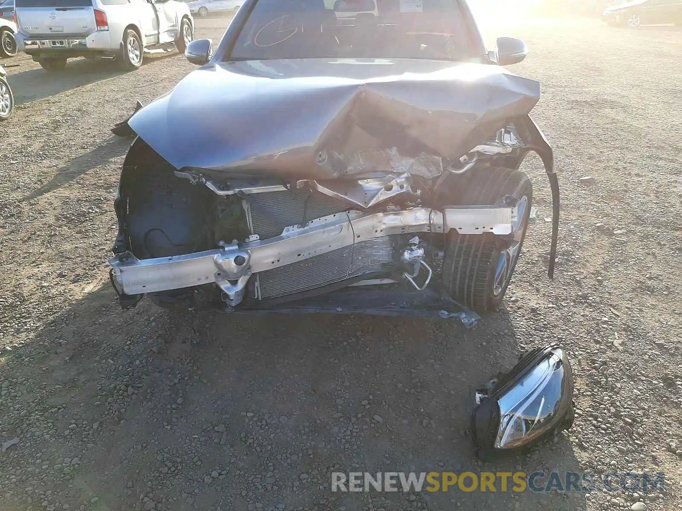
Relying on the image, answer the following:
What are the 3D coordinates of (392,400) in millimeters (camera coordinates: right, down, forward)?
(260, 738, 2480)

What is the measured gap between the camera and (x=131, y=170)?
2.37 meters

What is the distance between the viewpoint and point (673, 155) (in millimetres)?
5648

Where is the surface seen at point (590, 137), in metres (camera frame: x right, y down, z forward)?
(3.16, -1.49, 6.20)

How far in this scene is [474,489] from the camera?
6.79 feet

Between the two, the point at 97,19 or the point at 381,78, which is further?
the point at 97,19

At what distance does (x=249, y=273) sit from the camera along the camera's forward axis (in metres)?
2.18

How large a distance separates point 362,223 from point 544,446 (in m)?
1.32

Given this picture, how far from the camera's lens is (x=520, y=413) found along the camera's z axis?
2080 mm

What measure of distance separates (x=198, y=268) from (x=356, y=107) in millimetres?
1019

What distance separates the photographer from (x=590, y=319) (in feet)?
9.99

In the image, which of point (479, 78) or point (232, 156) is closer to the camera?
point (232, 156)

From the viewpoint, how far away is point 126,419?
2.36 meters

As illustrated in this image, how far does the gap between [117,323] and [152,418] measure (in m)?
0.83

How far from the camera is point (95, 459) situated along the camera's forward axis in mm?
2154

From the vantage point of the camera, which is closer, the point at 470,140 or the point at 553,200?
the point at 470,140

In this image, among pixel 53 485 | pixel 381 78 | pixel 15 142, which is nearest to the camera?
pixel 53 485

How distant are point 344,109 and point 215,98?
662 mm

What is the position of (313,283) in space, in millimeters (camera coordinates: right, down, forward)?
(-141, 143, 2506)

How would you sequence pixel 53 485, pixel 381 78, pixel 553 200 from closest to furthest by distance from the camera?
1. pixel 53 485
2. pixel 381 78
3. pixel 553 200

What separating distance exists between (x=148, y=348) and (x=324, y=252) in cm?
126

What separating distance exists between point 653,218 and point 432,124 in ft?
9.78

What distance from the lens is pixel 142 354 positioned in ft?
8.99
